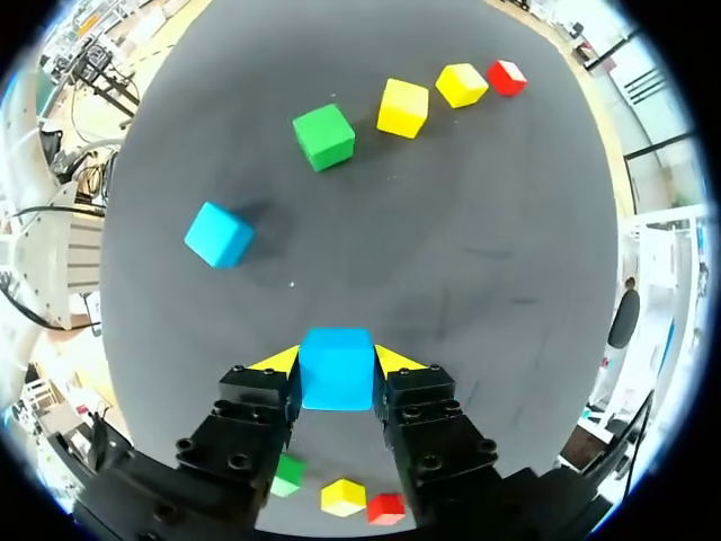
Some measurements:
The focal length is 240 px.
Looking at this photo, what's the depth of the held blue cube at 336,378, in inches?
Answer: The camera is 3.7in from the held blue cube at 336,378.
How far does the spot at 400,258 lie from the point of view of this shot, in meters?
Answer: Roughly 0.160m.
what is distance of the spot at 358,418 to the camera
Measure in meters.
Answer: It's 0.159m away.
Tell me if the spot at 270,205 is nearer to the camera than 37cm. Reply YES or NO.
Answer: YES
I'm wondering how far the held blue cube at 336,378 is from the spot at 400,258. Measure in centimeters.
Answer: I get 9.4cm.
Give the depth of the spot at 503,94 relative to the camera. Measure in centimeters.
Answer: 16.0cm.
